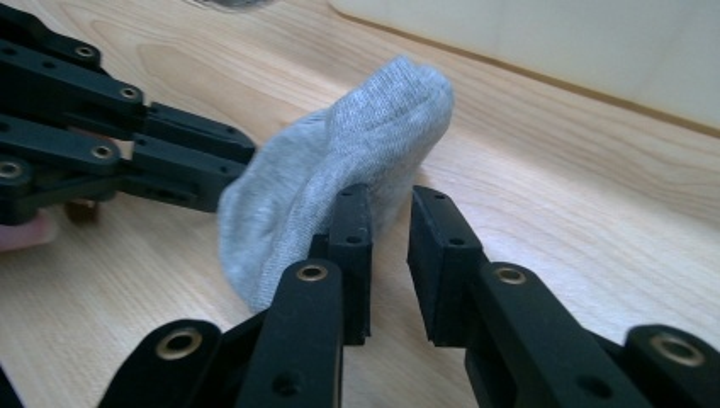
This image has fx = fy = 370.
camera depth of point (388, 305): 123 millimetres
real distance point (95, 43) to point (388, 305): 248 millimetres
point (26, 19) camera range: 125 millimetres
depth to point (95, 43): 232 millimetres
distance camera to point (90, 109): 127 millimetres
